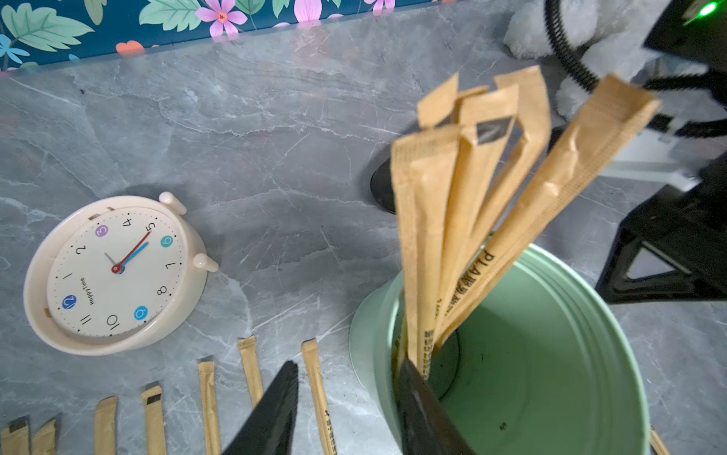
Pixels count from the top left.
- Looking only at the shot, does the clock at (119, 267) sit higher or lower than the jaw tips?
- higher
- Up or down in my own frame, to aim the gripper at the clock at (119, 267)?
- down
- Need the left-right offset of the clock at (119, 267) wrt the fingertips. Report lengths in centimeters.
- left by 19.6 cm
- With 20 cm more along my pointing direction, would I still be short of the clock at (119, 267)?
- no
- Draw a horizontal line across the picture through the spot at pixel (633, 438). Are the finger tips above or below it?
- above
